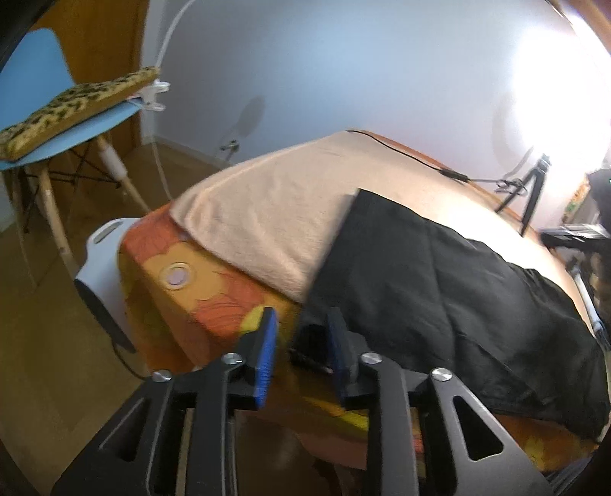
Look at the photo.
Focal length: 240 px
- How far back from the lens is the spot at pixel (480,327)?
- 130 millimetres or so.
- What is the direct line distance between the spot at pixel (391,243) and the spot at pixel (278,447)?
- It comes to 467 millimetres.
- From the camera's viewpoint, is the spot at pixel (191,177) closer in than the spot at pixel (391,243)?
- no
